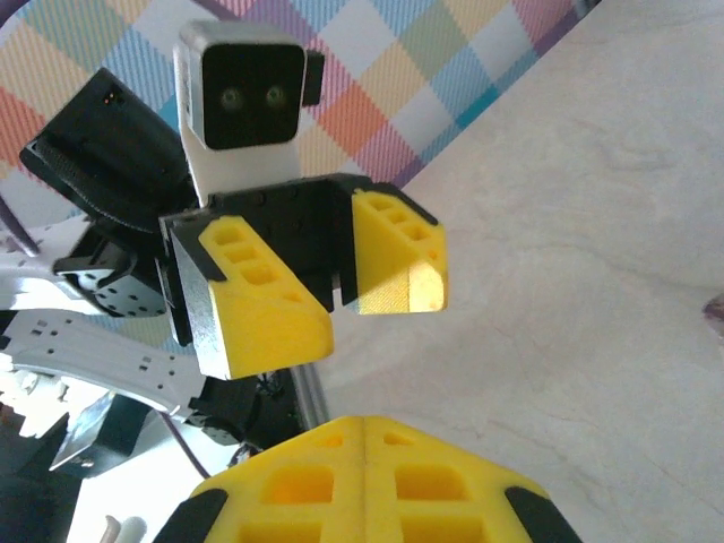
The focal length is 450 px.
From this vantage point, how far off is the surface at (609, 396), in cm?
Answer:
36.4
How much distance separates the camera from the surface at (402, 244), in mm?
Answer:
173
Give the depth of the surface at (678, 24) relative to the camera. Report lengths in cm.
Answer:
53.8
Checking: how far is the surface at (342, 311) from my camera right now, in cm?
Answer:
66.2
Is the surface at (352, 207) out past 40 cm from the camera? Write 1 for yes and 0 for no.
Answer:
0
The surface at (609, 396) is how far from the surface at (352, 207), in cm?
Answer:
29.9
